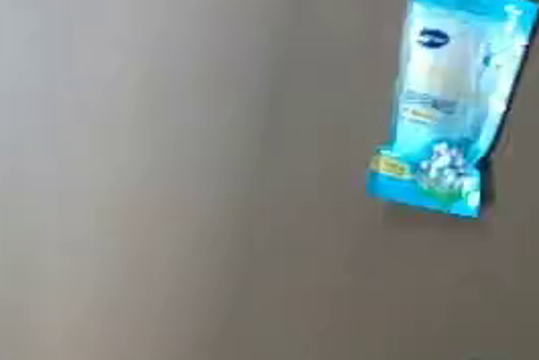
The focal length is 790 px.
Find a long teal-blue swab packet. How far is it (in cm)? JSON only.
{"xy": [468, 35], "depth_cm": 58.6}
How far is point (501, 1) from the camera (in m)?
0.582
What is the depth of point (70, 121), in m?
0.633
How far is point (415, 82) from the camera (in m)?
0.592
